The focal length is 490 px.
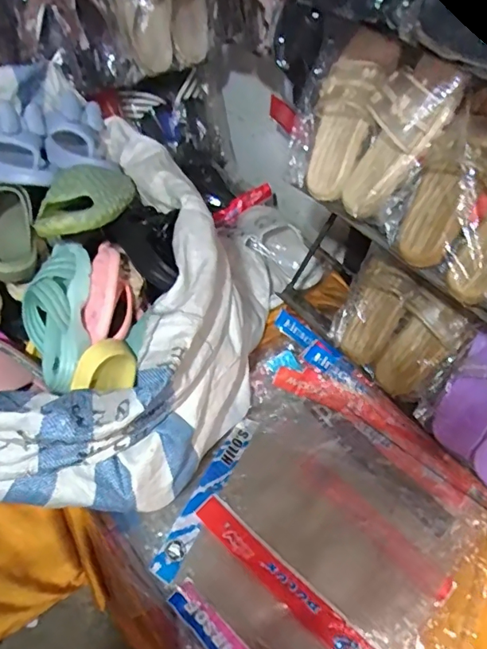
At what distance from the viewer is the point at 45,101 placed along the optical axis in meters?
0.895

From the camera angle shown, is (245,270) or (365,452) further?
(245,270)

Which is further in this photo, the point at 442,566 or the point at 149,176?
the point at 149,176

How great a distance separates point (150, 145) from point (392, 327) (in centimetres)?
52.0

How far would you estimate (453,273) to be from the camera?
23.86 inches

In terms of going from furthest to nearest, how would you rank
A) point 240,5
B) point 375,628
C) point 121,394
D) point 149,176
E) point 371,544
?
point 240,5 > point 149,176 > point 371,544 > point 375,628 > point 121,394

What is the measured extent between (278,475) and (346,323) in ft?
0.902

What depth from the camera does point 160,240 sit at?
27.86 inches

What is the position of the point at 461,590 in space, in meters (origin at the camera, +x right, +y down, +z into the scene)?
(0.303, 0.370, 0.679)

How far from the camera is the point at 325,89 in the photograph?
0.686 metres

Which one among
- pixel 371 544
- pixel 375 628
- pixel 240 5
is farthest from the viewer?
pixel 240 5

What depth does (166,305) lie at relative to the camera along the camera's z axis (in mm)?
651

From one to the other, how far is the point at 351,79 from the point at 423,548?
0.667m

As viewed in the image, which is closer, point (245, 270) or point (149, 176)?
point (149, 176)

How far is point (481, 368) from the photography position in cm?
66.8

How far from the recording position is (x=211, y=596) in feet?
2.161

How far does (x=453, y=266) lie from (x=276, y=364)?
0.378 m

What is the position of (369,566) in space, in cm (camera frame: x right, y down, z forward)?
(18.1, 34.8, 70.2)

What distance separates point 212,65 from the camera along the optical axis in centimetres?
117.6

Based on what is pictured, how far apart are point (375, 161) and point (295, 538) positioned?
21.66 inches

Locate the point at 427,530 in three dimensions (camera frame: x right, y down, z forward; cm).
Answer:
(27.3, 30.5, 72.4)

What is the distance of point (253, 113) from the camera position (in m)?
1.372

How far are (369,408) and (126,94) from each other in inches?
31.96
